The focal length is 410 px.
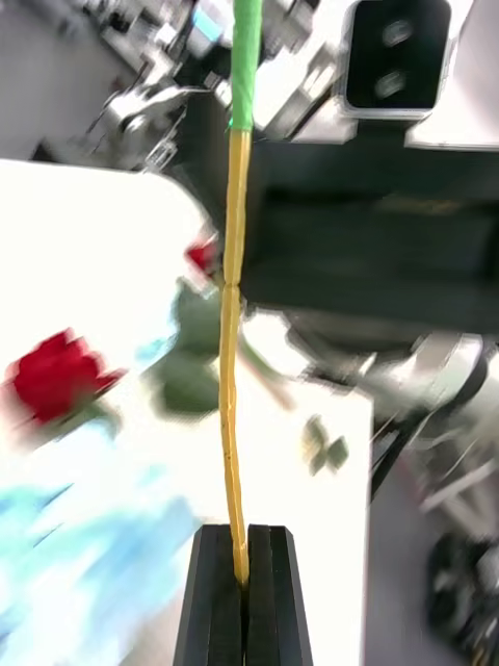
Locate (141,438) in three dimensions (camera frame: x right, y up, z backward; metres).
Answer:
(-0.105, -0.105, -0.405)

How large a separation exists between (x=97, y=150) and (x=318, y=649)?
269.7 cm

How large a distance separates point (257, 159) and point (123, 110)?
201.9 centimetres

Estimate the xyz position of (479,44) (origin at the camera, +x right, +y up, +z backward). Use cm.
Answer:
(253.1, 315.1, -439.3)

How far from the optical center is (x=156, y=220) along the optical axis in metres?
0.799

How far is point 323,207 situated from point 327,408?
2.127 feet

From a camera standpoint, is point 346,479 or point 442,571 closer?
point 346,479

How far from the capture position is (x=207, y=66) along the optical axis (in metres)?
1.923

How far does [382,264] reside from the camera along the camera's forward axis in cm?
14.0

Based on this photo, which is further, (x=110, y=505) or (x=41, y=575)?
(x=110, y=505)

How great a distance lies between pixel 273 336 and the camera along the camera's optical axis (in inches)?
31.04

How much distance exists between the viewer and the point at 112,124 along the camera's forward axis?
6.113 feet

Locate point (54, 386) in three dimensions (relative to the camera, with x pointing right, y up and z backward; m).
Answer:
(-0.150, -0.042, -0.316)

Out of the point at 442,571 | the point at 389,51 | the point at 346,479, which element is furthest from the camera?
the point at 442,571

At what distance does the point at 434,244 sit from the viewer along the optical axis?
5.37 inches

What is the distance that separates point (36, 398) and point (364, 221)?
0.923ft

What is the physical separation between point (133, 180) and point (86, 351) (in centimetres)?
62.5

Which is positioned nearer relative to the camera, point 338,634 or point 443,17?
point 443,17

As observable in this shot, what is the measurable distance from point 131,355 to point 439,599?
207.7cm

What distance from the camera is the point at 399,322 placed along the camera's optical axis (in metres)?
0.141

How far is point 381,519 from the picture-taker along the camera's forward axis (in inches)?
84.78

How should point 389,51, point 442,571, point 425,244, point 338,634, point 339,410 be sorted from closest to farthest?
point 425,244 < point 389,51 < point 338,634 < point 339,410 < point 442,571

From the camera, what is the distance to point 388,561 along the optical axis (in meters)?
1.949
